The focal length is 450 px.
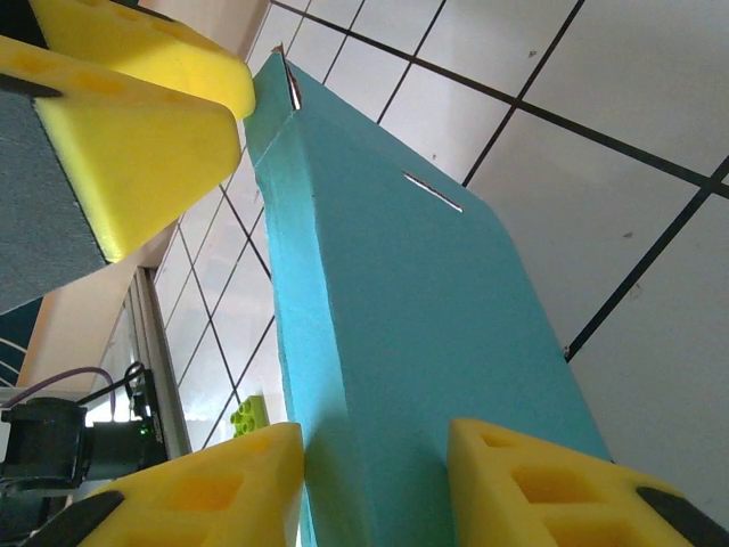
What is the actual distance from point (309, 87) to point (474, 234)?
0.280 ft

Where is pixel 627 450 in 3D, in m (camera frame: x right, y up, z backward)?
(0.095, -0.062, -0.161)

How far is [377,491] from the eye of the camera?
7.9 cm

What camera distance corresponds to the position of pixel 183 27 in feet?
0.465

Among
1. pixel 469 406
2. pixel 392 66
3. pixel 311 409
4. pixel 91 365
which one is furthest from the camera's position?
pixel 91 365

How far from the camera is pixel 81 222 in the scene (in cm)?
8.9

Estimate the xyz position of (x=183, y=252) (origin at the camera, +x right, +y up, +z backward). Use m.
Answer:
(-0.230, 0.033, -0.572)

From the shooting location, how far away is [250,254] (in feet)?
1.387

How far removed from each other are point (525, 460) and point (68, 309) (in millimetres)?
818

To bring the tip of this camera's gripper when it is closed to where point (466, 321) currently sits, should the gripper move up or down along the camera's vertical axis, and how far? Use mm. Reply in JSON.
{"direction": "up", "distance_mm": 21}

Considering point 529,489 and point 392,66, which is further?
point 392,66

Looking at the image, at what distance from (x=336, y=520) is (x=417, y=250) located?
0.080m

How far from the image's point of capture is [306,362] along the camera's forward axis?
0.097 m

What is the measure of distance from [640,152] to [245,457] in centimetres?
18.3

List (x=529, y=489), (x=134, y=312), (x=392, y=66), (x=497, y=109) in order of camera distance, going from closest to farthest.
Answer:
1. (x=529, y=489)
2. (x=497, y=109)
3. (x=392, y=66)
4. (x=134, y=312)

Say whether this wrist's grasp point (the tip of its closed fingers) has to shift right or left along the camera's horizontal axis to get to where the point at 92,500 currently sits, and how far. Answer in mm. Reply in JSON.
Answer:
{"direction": "left", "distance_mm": 40}

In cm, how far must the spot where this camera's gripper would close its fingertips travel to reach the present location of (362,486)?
1.5

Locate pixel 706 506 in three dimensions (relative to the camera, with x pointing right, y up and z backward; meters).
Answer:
(0.109, -0.072, -0.142)

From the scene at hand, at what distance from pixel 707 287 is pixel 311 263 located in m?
0.138

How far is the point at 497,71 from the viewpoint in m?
0.240

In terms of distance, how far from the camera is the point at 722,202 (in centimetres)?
15.3

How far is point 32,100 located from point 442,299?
104 mm

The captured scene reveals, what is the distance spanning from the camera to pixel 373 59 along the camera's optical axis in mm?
331

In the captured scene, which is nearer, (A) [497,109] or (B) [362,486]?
(B) [362,486]

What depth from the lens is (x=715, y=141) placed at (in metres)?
0.158

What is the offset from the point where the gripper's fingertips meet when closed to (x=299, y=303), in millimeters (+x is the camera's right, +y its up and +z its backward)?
(-17, 29, -11)

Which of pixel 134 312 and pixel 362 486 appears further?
pixel 134 312
